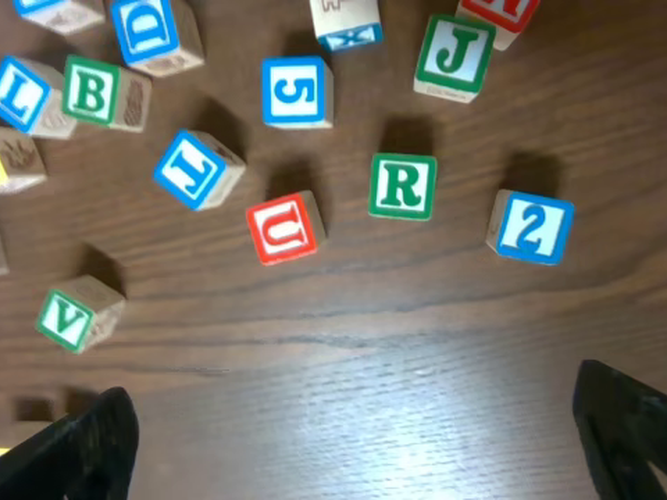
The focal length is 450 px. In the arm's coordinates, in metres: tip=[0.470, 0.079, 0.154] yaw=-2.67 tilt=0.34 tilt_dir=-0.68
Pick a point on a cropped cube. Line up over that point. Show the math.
Cropped cube: at (298, 78)
Spot straight below the gripper: (380, 276)
Gap right in the image ≈ -0.039 m
Gap up in the image ≈ 0.100 m
Image right, in the arm's axes = (cos(yaw), sin(yaw)) = (cos(-2.67), sin(-2.67)) = (-0.891, -0.454)
Image up, in the arm's axes = (-sin(yaw), cos(yaw)) = (0.454, -0.891)
Move = gap right × image right + gap up × image up = -0.039 × (-0.891, -0.454) + 0.100 × (0.454, -0.891) = (0.080, -0.071) m
New position = tip + move = (0.470, 0.079) + (0.080, -0.071) = (0.550, 0.008) m
Length of the move = √(0.080² + (-0.071)²) = 0.107 m
Lined up to begin with (within 0.02 m)? 0.107 ≥ 0.02, so no
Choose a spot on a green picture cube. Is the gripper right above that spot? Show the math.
Green picture cube: at (403, 172)
Spot straight below the gripper: (380, 276)
Gap right in the image ≈ 0.012 m
Gap up in the image ≈ 0.056 m
Image right, in the arm's axes = (cos(yaw), sin(yaw)) = (cos(-2.67), sin(-2.67)) = (-0.891, -0.454)
Image up, in the arm's axes = (-sin(yaw), cos(yaw)) = (0.454, -0.891)
Move = gap right × image right + gap up × image up = 0.012 × (-0.891, -0.454) + 0.056 × (0.454, -0.891) = (0.015, -0.055) m
New position = tip + move = (0.470, 0.079) + (0.015, -0.055) = (0.485, 0.024) m
Length of the move = √(0.015² + (-0.055)²) = 0.057 m
Lined up (within 0.02 m)? 0.057 ≥ 0.02, so no
